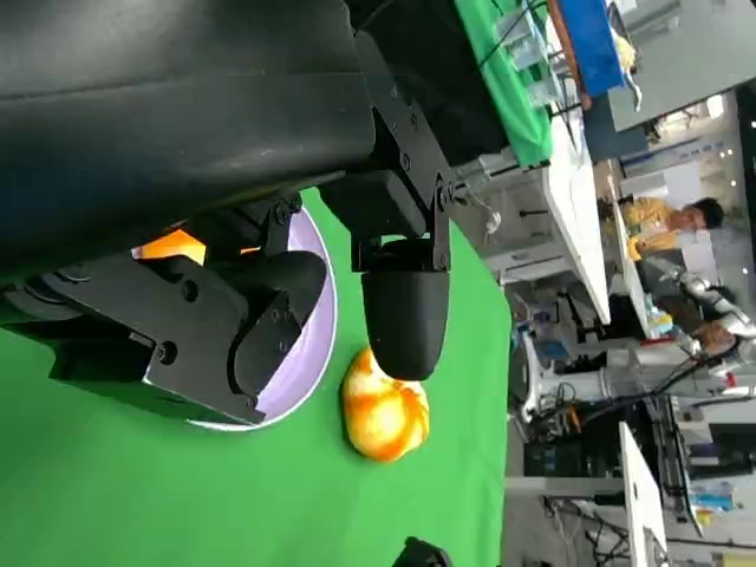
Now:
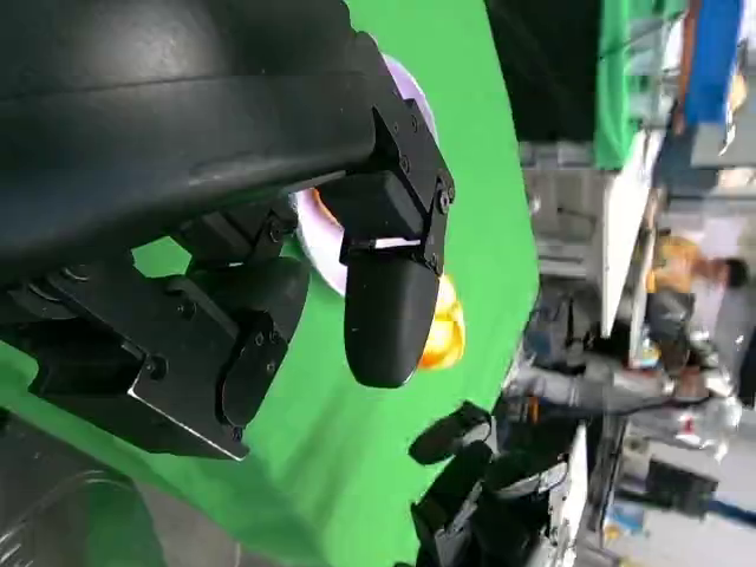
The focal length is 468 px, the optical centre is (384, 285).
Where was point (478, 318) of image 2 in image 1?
[449, 369]
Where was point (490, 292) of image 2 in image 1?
[453, 335]
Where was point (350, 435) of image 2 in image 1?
out of view
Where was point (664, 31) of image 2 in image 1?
[530, 19]
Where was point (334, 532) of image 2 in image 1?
out of view
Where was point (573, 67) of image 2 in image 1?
[460, 83]
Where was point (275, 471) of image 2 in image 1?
out of view
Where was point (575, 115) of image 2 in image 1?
[482, 125]
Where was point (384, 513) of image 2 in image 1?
out of view
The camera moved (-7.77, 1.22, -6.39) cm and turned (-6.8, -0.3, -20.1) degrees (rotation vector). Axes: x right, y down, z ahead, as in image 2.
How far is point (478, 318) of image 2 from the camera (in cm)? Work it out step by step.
Match in image 1: (449, 369)
Lens distortion: small
Corrected for the turn = (449, 369) rotated by (6.8, 0.3, 20.1) degrees = (428, 331)
Parallax in x = 428 - 478 = -50 px
Pixels from centre = 428 - 384 = 44 px
Depth = (focal length × move right - pixels from centre × move ahead) / parallax = (468 × (-7.77) - 44 × (-6.39)) / (-50) = (-3636.36 - (-281.16)) / (-50) = -3355.2 / (-50) = 67.1 cm
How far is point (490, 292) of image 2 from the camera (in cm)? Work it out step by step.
Match in image 1: (453, 335)
Lens distortion: small
Corrected for the turn = (453, 335) rotated by (6.8, 0.3, 20.1) degrees = (443, 301)
Parallax in x = 443 - 490 = -47 px
Pixels from centre = 443 - 384 = 59 px
Depth = (focal length × move right - pixels from centre × move ahead) / parallax = (468 × (-7.77) - 59 × (-6.39)) / (-47) = (-3636.36 - (-377.01)) / (-47) = -3259.35 / (-47) = 69.3 cm
